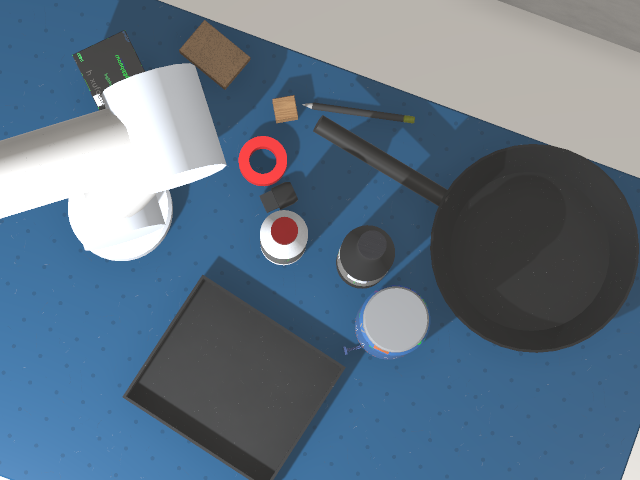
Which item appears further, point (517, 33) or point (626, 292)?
point (517, 33)

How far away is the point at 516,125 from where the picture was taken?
3.229m

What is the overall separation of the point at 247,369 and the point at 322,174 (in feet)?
0.798

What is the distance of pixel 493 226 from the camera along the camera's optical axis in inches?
93.50

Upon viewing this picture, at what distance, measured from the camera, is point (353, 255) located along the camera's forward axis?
220.0 centimetres

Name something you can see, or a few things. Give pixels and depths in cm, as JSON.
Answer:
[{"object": "jar", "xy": [392, 322], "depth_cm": 222.2}, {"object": "tray", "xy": [234, 382], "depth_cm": 235.0}]

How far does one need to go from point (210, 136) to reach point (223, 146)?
50.3 centimetres

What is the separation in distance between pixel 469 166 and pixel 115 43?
434mm

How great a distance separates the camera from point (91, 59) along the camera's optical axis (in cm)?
220.4

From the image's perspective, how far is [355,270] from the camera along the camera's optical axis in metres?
2.218

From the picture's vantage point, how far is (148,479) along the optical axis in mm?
2340

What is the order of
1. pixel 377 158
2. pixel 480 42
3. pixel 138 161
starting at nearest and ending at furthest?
pixel 138 161, pixel 377 158, pixel 480 42

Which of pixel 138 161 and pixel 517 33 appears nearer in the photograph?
pixel 138 161

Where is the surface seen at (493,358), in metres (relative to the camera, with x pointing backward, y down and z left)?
(-2.364, 0.137, -0.201)

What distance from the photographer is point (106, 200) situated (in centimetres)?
210.1

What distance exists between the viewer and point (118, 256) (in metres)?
2.330

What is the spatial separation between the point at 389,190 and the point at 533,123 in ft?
2.943

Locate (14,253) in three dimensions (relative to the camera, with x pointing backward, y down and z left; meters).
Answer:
(-2.360, 0.016, 0.354)
